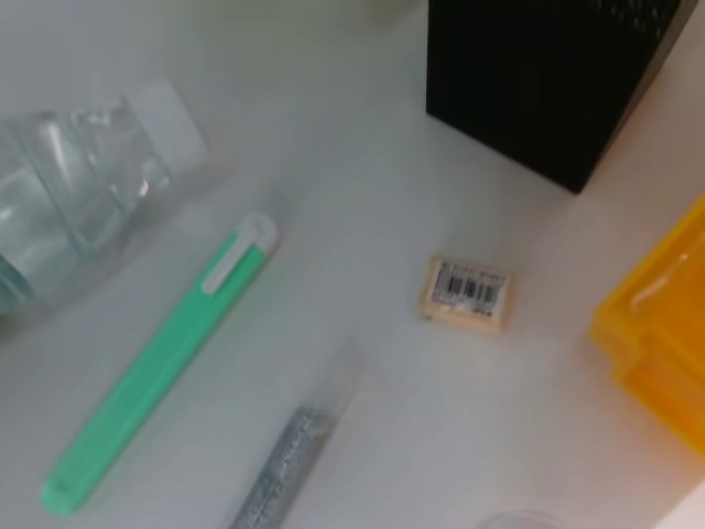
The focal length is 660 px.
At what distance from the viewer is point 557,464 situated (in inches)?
8.93

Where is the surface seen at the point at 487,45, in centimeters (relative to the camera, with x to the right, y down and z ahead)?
(4.0, -7.0, 21.4)

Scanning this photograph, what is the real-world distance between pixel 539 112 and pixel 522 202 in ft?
0.133

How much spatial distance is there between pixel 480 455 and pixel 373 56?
0.165 meters

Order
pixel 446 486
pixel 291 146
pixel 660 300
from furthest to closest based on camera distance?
pixel 291 146 → pixel 446 486 → pixel 660 300

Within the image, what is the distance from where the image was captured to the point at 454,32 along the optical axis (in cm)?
21.8

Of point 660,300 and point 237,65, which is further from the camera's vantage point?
point 237,65

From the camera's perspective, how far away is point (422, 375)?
240 mm

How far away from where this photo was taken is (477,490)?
0.226 meters

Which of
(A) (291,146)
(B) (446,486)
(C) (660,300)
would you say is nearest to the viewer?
(C) (660,300)

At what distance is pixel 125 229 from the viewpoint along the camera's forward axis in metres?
0.266

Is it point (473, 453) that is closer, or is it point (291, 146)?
point (473, 453)

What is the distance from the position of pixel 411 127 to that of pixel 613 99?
0.088 m

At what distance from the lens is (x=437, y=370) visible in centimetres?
24.0

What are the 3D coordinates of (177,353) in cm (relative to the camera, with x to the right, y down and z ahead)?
(-6.5, 3.1, 24.1)

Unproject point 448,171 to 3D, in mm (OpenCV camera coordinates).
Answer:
(35, -37, 263)

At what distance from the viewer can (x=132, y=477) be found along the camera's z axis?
23.6cm

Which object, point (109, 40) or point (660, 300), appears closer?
point (660, 300)

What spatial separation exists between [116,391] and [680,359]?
182 mm

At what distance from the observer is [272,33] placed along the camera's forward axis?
0.288 m

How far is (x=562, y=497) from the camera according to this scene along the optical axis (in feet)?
0.732

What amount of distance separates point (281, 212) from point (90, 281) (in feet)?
0.256
